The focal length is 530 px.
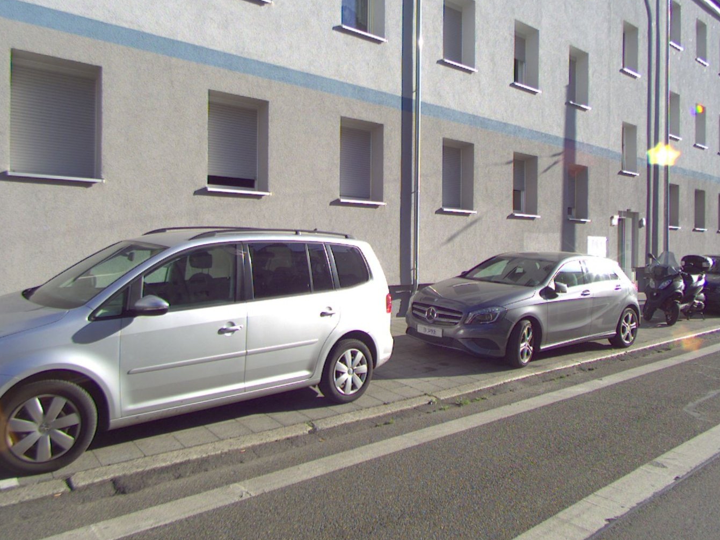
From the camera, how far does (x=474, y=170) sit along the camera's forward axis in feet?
39.0

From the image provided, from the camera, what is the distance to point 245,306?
4.51 metres

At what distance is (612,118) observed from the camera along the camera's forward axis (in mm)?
15781

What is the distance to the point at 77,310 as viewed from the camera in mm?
3715

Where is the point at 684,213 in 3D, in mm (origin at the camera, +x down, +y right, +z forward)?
(-1947, 11494, 19183)

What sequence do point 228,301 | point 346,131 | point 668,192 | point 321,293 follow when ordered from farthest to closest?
point 668,192 > point 346,131 > point 321,293 > point 228,301

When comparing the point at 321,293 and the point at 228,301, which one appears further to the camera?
the point at 321,293

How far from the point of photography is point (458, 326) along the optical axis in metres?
7.07

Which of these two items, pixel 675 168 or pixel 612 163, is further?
pixel 675 168

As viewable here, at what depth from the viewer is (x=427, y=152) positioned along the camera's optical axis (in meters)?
10.8

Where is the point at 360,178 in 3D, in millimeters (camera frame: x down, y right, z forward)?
(-1707, -4, 10266)

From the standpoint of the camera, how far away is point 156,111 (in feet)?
24.3

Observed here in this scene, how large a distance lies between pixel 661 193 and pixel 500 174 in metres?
8.76

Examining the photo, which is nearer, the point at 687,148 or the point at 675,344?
the point at 675,344

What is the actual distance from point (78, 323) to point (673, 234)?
19.5m

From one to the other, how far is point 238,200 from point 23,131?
2968mm

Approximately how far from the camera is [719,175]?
21.3 meters

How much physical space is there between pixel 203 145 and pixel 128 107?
1.16 meters

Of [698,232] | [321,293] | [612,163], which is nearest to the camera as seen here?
[321,293]

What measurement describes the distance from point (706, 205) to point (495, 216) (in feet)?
43.6

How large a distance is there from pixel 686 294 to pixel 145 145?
35.4 ft

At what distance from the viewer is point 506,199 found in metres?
12.6

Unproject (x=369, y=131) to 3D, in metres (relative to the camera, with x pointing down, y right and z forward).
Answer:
(-2.61, 0.18, 10.34)
